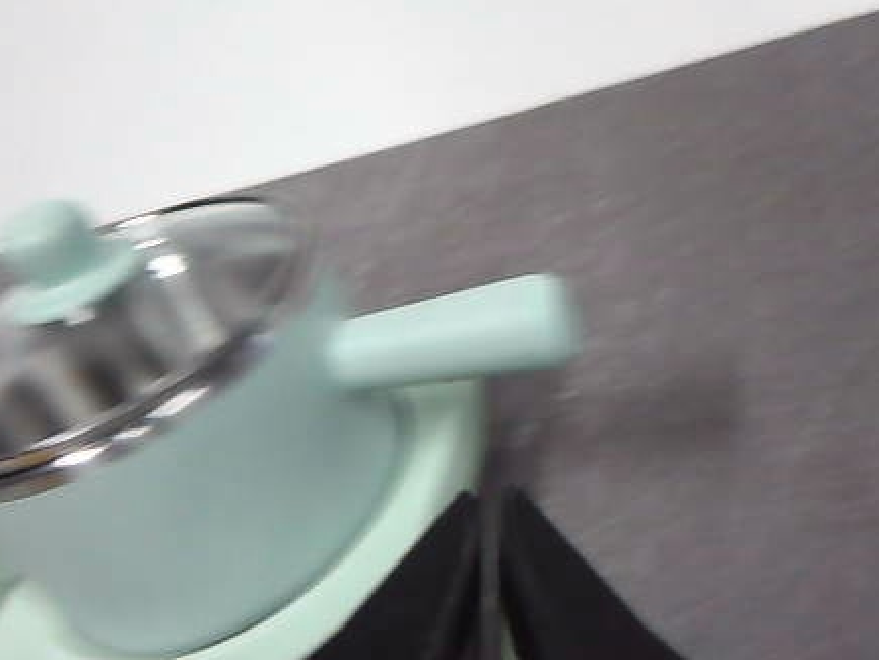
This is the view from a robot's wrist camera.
The gap from the gripper tips to the mint-green knob at column 65, row 265 is around 23.4cm.
The lid sits 31.3cm from the camera.
The lateral shift required before the jaws line up with the lid is 12.1cm left.
